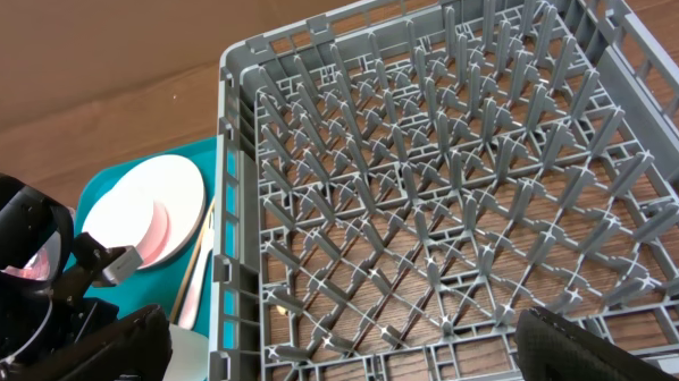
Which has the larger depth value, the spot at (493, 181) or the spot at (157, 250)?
spot at (157, 250)
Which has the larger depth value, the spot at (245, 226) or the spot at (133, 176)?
spot at (133, 176)
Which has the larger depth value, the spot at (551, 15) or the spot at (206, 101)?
spot at (206, 101)
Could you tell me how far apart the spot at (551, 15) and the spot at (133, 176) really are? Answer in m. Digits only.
0.644
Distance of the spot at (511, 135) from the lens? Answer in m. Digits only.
0.452
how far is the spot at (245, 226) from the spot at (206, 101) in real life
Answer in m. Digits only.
0.310
